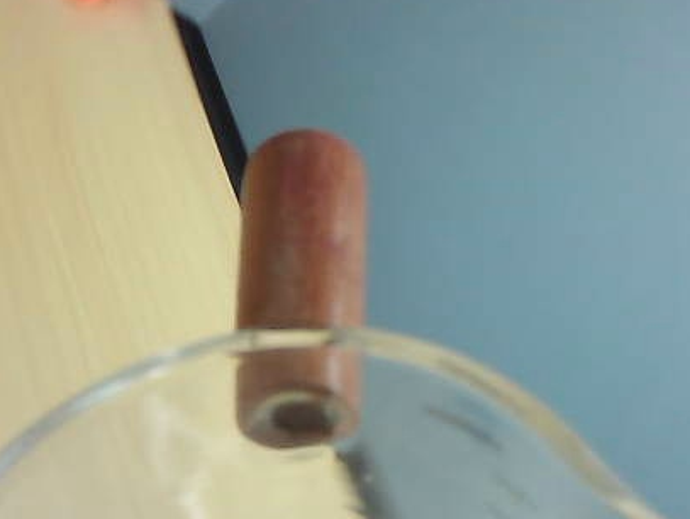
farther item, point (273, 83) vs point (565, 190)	Point (273, 83).
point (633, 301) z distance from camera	1.55 meters.
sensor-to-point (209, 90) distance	2.48 meters.
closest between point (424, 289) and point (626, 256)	Point (626, 256).
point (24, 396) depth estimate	0.44 meters.
